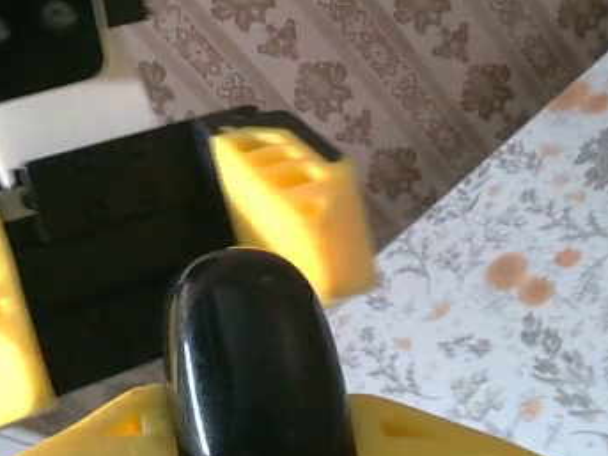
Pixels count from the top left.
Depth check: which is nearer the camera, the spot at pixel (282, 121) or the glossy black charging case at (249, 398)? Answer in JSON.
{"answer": "glossy black charging case at (249, 398)"}
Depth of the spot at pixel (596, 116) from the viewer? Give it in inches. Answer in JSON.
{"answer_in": 26.8}
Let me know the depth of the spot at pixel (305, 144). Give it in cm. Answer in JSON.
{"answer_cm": 18.2}
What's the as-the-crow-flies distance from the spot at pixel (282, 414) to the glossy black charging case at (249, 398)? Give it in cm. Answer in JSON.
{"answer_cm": 0.4}
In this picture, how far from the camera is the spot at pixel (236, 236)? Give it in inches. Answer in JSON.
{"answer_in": 7.5}
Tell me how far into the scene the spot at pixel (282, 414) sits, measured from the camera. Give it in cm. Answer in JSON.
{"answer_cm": 7.5}
